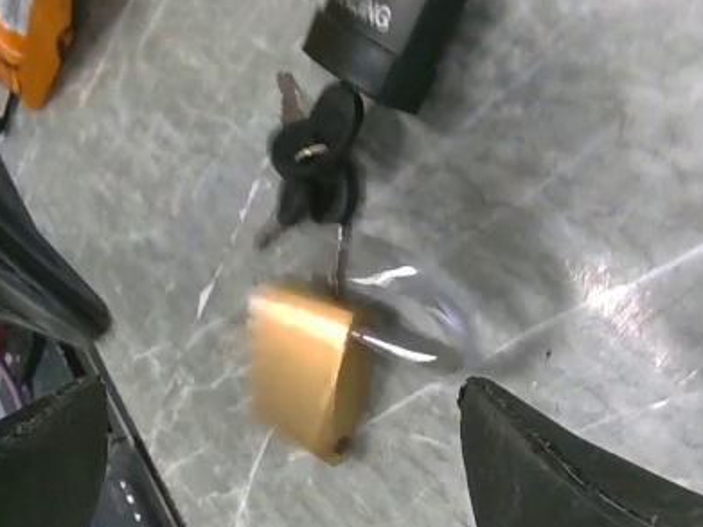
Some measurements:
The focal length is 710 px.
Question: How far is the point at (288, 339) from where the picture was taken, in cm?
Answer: Around 28.7 cm.

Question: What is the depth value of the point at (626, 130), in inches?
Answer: It's roughly 8.2 in from the lens.

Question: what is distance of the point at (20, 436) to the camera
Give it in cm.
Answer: Close to 10.2 cm.

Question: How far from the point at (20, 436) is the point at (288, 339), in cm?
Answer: That's roughly 18.7 cm.

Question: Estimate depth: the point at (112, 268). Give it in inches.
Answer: Estimated at 17.5 in.

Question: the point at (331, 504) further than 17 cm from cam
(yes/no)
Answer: yes

